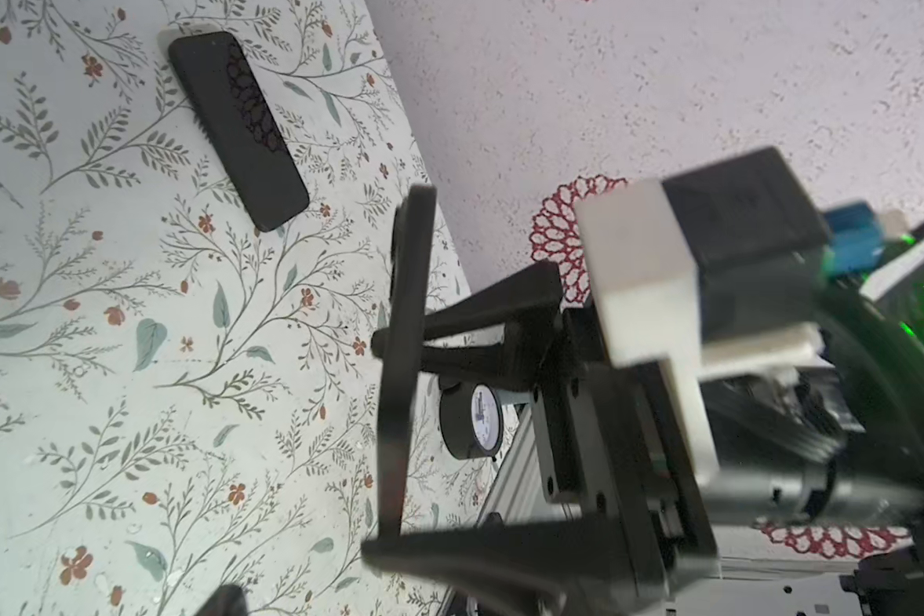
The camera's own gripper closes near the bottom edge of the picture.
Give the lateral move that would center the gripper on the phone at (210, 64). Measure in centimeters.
That's 15.2 cm to the left.

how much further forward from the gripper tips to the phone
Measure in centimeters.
About 38.8 cm, forward only.

